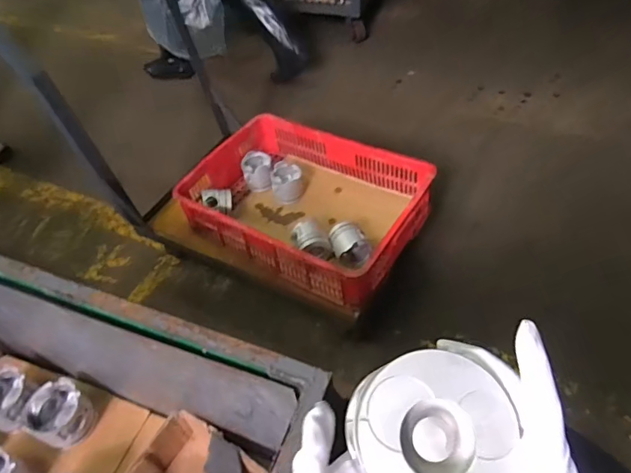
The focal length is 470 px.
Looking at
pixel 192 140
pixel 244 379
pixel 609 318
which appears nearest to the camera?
pixel 244 379

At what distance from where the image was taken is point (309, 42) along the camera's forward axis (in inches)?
91.80

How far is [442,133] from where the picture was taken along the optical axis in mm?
1866

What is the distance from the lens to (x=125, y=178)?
2.43 meters

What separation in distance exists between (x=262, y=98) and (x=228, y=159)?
2.907 feet

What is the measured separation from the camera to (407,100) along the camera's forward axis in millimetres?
2002

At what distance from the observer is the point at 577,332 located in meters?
1.12

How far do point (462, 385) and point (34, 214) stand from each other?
5.847 feet

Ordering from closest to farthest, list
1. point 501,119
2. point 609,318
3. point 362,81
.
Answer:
1. point 609,318
2. point 501,119
3. point 362,81

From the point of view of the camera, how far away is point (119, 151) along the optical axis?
7.760ft

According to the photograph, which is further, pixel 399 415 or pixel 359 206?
pixel 359 206

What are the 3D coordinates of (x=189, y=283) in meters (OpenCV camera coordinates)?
(-0.390, 0.146, 1.452)

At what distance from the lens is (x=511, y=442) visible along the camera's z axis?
0.27 metres

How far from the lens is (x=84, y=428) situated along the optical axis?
820 millimetres

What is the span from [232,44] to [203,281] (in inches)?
42.16

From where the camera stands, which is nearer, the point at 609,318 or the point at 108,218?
the point at 609,318

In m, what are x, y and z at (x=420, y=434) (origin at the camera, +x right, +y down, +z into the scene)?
(0.062, 0.117, 0.277)

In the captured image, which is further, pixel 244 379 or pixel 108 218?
pixel 108 218

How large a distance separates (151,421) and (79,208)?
1.08m

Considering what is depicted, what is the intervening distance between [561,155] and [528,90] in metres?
0.40

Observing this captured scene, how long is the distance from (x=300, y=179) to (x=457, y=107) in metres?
0.86

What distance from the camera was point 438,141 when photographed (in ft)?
6.10

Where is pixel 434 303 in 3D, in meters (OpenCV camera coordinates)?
(0.326, 0.183, 1.281)
